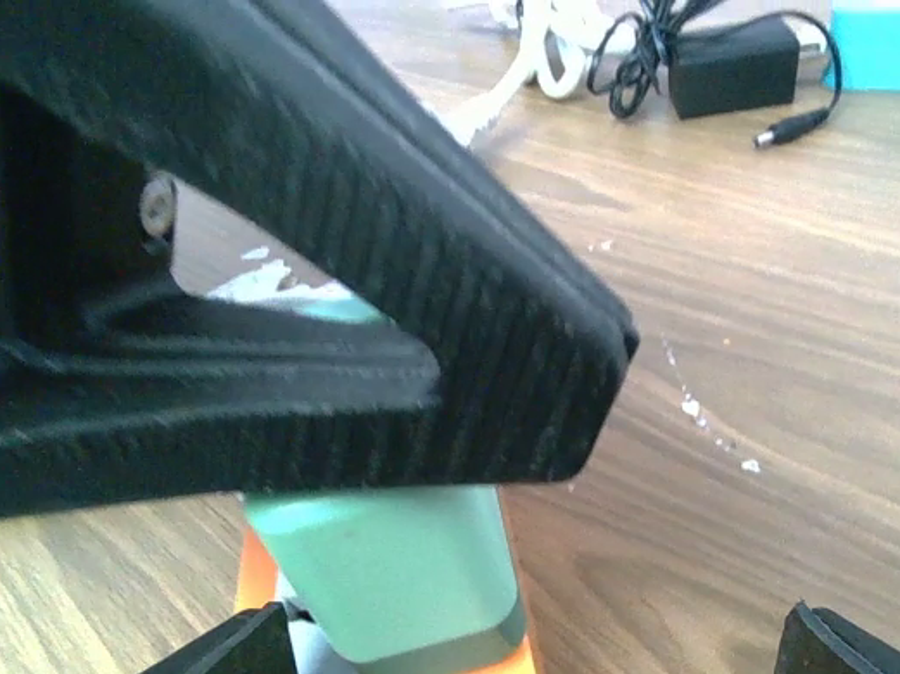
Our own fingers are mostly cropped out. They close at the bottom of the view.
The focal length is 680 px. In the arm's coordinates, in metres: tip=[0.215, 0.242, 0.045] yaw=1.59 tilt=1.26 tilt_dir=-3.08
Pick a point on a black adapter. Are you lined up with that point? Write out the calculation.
Black adapter: pixel (731, 68)
Spot straight below the gripper: (536, 649)
Offset right in the picture ≈ 0.081 m
Offset up in the picture ≈ 0.249 m
Picture right, in the arm's axes = (cos(yaw), sin(yaw)) = (cos(1.59), sin(1.59)) = (-0.019, 1.000)
Picture up, in the arm's axes = (-sin(yaw), cos(yaw)) = (-1.000, -0.019)
Move = offset right × picture right + offset up × picture up = 0.081 × (-0.019, 1.000) + 0.249 × (-1.000, -0.019) = (-0.251, 0.076) m
Target = tip + move = (0.215, 0.242) + (-0.251, 0.076) = (-0.036, 0.318) m
Length of the move = √((-0.251)² + 0.076²) = 0.262 m
Lined up (within 0.02 m)? 0.262 ≥ 0.02, so no
